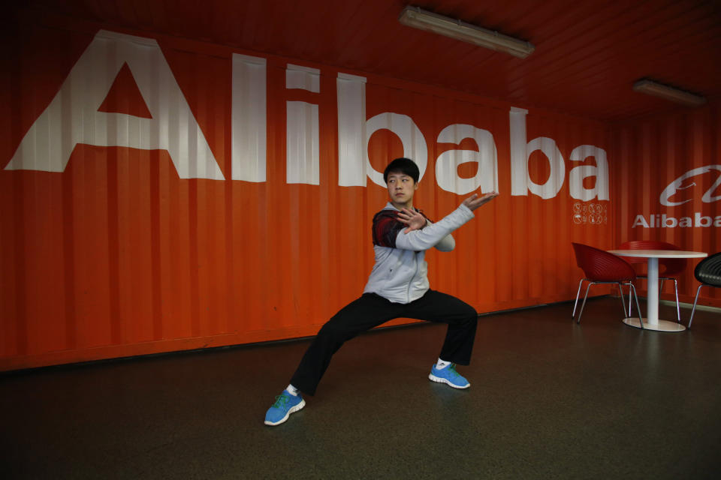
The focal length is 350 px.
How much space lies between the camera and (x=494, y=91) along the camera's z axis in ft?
13.6

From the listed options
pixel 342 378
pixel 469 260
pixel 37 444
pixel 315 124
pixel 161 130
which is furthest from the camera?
pixel 469 260

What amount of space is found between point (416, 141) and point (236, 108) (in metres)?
1.89

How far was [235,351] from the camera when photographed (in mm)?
3008

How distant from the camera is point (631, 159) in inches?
204

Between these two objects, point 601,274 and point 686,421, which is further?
point 601,274

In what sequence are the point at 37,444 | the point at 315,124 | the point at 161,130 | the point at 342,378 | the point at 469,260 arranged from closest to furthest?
the point at 37,444, the point at 342,378, the point at 161,130, the point at 315,124, the point at 469,260

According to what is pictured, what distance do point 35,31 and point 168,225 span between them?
1628mm

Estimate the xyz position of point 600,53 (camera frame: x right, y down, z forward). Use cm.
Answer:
(230, -179, 333)

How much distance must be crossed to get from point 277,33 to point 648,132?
5252 mm

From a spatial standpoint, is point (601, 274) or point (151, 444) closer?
point (151, 444)

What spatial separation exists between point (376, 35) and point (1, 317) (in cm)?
357

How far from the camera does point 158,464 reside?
149 cm

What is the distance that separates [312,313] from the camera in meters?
3.39

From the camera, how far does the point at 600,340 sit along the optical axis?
3164mm

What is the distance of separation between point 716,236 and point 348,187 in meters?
4.68

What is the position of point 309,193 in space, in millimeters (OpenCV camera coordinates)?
(-498, -454, 3354)

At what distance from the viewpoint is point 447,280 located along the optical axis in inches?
158

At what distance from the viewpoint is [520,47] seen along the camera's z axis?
3.07 metres

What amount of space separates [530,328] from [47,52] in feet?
15.8

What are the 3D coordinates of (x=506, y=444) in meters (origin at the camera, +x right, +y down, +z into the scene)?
(0.68, 0.95, 1.60)

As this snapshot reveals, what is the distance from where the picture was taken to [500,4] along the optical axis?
2.59m

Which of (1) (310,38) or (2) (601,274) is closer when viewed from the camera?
(1) (310,38)
